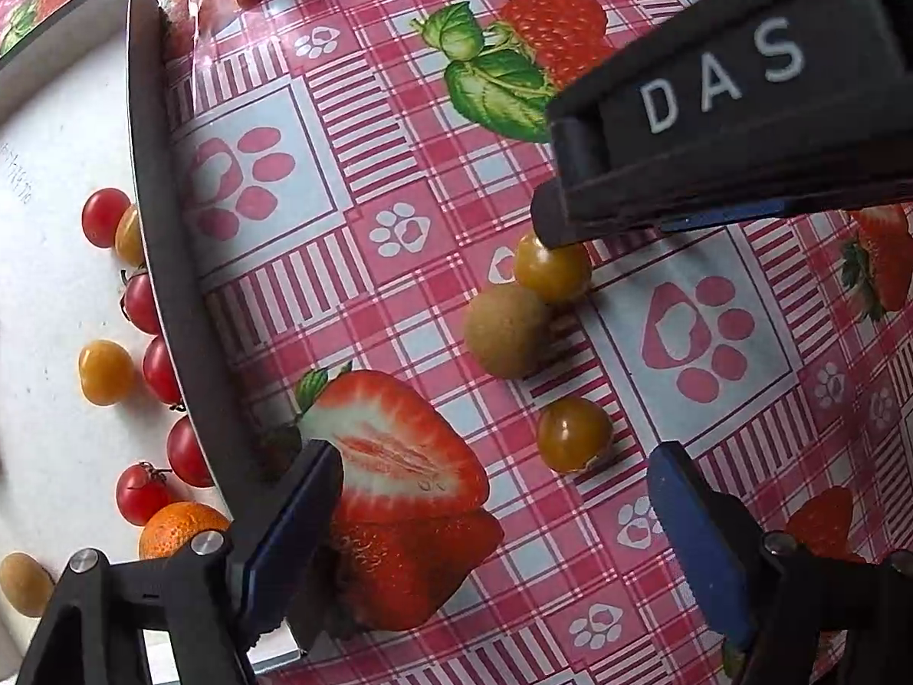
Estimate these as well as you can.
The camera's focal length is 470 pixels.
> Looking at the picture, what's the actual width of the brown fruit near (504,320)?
0.023 meters
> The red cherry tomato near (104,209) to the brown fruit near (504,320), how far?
0.143 meters
